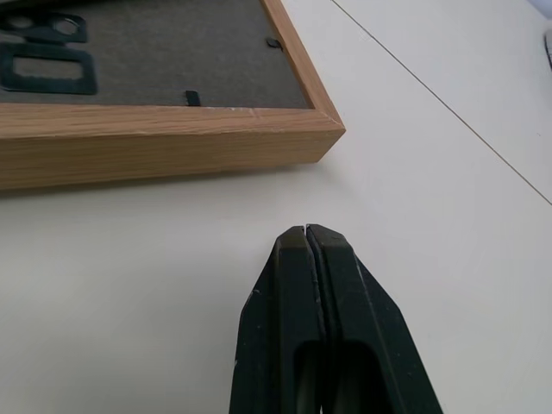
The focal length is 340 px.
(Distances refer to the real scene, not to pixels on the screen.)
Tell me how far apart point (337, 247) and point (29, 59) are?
0.104 m

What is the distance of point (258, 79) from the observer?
12.9 cm

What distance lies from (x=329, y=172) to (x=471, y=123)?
138 millimetres

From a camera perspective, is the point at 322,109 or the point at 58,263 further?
the point at 322,109

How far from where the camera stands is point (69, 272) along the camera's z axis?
93 millimetres

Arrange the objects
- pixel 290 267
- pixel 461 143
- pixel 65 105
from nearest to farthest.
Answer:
pixel 290 267, pixel 65 105, pixel 461 143

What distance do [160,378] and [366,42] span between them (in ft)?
0.742

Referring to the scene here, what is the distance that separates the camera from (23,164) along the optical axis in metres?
0.087

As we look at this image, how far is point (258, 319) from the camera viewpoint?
6.3cm

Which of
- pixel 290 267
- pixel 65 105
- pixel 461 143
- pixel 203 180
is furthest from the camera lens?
pixel 461 143

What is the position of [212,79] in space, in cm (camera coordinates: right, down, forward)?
(-2.1, -4.5, 11.9)

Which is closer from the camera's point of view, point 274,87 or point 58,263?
point 58,263

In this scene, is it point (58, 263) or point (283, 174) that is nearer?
point (58, 263)

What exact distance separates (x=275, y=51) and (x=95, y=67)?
7.5 centimetres

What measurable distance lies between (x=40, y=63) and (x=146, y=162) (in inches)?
1.65

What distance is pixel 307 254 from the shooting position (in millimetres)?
72

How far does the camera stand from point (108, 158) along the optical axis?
98 mm

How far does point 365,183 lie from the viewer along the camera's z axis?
157mm

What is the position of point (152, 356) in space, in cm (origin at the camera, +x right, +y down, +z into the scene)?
(-3.2, 4.0, 8.8)

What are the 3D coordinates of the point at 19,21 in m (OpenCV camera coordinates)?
(-0.079, -0.058, 0.104)

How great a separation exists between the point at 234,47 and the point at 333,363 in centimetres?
12.0

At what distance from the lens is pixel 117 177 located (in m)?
0.106

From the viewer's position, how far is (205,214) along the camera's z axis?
0.120 meters
